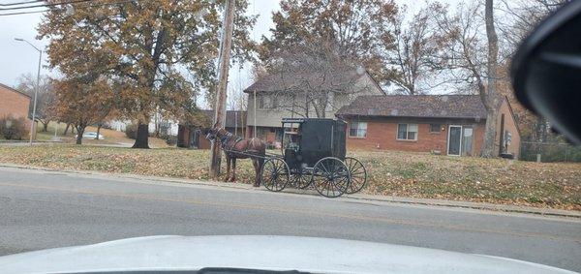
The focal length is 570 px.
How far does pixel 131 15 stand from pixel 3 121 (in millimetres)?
27571

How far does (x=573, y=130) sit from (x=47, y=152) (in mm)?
25767

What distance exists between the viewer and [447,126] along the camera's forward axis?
34.9m

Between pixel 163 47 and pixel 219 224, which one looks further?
pixel 163 47

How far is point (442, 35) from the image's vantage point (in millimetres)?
35188

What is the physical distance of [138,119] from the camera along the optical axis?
3347 cm

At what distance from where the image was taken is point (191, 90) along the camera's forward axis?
120 feet

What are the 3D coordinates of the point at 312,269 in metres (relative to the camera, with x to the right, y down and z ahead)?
(0.10, 0.58, 2.49)

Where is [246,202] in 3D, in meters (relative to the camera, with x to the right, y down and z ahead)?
(-0.99, 1.48, 12.73)

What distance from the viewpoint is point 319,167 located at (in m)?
16.1

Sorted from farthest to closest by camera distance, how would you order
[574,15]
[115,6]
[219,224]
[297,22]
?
[297,22] > [115,6] > [219,224] > [574,15]

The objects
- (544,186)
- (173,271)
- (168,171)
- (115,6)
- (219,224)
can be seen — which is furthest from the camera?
(115,6)

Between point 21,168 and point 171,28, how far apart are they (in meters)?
15.3

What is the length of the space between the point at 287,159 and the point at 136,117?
19.1 m

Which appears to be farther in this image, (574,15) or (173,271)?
(173,271)

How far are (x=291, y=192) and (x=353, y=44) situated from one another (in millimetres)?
31389

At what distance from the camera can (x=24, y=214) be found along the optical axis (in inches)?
386

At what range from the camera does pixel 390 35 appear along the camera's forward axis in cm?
5100

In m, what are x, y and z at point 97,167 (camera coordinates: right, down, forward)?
(-7.42, 1.19, 21.80)

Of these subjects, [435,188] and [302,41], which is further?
[302,41]

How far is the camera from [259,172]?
56.3 feet

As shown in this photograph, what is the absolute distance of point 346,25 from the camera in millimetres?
49250

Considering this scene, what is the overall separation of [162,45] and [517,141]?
27.7 metres
